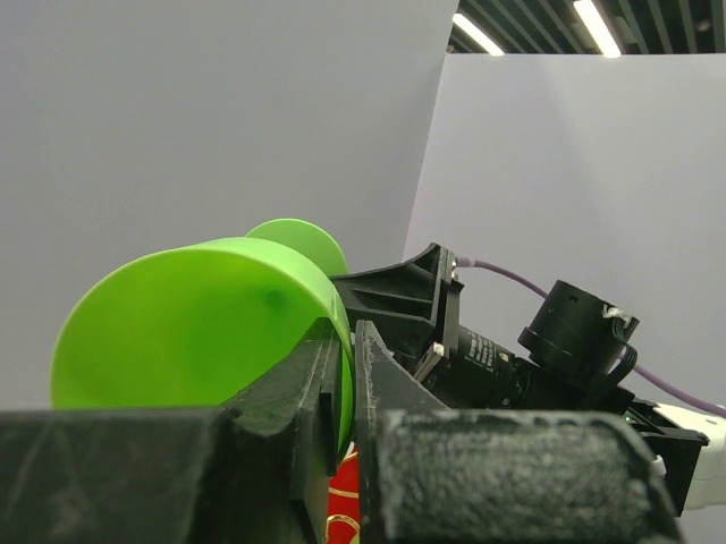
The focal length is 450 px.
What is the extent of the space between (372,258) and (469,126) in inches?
14.20

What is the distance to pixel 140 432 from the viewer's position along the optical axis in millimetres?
33

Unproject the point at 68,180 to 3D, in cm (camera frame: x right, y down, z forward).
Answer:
(-36.0, -11.5, 52.9)

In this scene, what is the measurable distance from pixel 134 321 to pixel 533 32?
4.030 m

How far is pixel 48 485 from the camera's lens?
1.21 inches

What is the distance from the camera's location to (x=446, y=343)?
25.7cm

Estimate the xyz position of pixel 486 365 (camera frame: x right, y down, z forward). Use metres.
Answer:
(0.074, 0.056, 0.279)

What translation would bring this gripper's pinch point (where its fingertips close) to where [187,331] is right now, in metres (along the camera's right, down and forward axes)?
(-0.057, 0.003, 0.003)

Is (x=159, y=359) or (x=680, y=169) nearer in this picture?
(x=159, y=359)

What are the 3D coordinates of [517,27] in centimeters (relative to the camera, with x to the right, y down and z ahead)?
(115.5, -191.7, 338.7)

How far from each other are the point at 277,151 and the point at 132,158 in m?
0.229

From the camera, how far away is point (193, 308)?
0.152 metres

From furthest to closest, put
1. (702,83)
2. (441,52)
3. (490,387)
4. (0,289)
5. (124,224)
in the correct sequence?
(441,52)
(702,83)
(124,224)
(0,289)
(490,387)

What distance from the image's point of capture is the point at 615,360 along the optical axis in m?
0.271

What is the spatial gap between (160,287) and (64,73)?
50.5 cm

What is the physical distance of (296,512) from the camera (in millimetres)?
63

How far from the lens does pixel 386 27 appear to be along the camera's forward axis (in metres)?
0.826

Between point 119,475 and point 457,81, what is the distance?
108.2 centimetres

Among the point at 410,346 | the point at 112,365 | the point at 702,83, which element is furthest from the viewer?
the point at 702,83

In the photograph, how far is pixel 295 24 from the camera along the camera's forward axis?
68.7cm

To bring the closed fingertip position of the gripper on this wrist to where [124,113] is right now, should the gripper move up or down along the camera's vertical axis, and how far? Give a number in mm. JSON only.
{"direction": "up", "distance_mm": 219}

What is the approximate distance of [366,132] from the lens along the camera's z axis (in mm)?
871

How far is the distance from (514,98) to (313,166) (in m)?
0.451

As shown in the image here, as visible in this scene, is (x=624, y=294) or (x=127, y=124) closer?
(x=127, y=124)

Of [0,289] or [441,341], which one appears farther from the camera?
[0,289]

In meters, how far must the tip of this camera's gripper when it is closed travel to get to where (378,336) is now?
0.025

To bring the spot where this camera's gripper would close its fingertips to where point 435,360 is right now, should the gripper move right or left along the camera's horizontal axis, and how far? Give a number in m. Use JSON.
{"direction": "right", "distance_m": 0.042}
